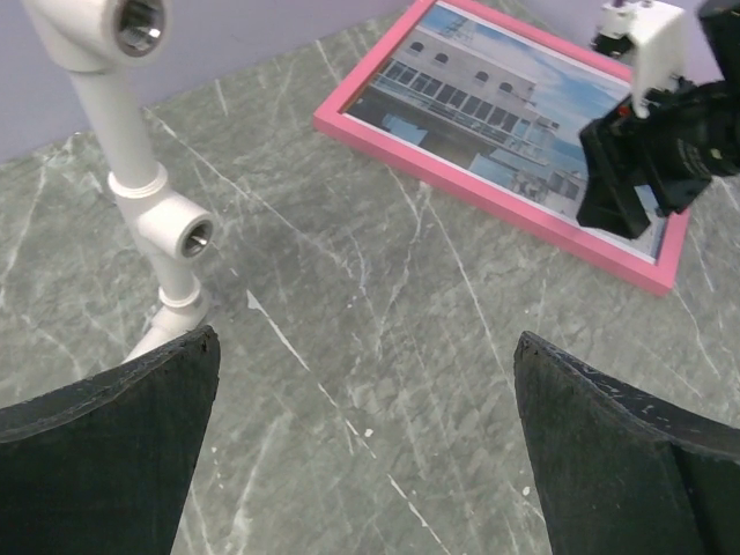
sensor-to-point column 191, row 534 distance	37.9 centimetres
distance from camera to point column 26, row 38	46.5 centimetres
point column 325, row 457 distance from lens	41.6 centimetres
lens-to-point column 371, row 337 distance	47.2 centimetres
camera-to-point column 415, row 409 distance	44.2 centimetres
distance from point column 217, row 153 to point column 415, row 409	35.2 centimetres
